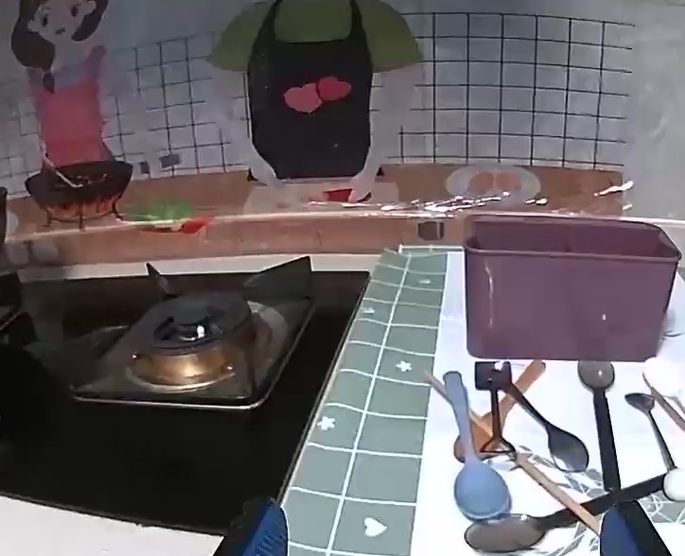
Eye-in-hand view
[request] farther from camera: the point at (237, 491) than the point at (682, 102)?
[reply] No.
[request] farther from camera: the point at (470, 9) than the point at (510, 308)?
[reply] Yes.
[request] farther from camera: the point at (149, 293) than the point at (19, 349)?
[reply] Yes.
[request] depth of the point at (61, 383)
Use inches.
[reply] ~20.9 in.
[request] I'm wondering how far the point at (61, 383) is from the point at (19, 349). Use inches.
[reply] ~5.2 in.
